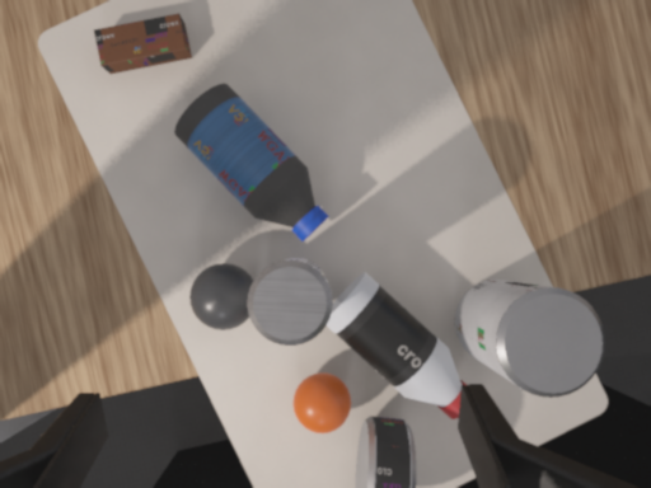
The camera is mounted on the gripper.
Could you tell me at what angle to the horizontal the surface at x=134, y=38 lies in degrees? ~0 degrees
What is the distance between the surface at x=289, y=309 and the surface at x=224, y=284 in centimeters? ~9.9 cm
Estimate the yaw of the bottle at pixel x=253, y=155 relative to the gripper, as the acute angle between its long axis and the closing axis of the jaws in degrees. ~47 degrees
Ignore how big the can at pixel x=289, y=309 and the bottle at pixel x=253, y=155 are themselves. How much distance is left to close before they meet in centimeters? ~1.4 cm
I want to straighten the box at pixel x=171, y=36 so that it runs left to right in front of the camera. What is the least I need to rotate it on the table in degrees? ~12 degrees
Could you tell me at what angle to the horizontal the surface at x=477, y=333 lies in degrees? ~90 degrees
